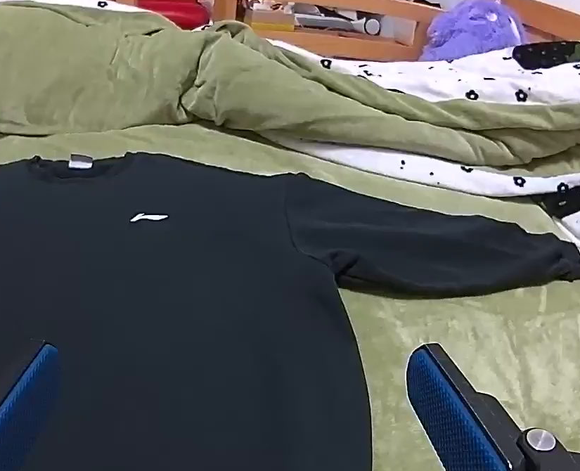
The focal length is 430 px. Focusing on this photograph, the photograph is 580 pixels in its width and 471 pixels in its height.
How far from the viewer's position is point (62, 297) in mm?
388

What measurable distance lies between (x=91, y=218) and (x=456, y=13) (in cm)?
121.1

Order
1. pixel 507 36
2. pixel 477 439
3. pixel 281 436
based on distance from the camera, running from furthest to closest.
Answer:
pixel 507 36
pixel 281 436
pixel 477 439

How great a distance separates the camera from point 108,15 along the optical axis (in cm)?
84.6

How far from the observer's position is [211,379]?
34.4 cm

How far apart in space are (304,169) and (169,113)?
281 millimetres

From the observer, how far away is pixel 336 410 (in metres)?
0.33

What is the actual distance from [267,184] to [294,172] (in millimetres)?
77

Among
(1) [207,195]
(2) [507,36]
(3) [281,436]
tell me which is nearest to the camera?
(3) [281,436]

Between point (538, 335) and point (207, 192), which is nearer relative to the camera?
point (538, 335)

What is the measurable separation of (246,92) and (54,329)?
524 millimetres

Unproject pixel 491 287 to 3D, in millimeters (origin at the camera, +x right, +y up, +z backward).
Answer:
(248, -64, -490)

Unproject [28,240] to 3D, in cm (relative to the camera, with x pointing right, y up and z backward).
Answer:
(-30.6, -0.7, -44.5)

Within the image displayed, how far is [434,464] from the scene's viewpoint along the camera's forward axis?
30.7cm

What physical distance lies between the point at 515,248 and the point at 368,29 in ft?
6.05

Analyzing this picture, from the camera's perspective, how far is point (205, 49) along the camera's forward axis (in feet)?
2.53

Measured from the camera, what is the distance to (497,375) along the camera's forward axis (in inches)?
15.36

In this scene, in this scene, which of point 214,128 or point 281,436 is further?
point 214,128

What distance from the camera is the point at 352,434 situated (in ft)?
1.03

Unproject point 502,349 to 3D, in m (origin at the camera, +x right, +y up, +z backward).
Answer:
(0.232, -0.122, -0.419)

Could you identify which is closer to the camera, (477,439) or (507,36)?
(477,439)

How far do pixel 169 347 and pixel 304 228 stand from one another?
0.23 m

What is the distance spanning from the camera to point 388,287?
471 millimetres
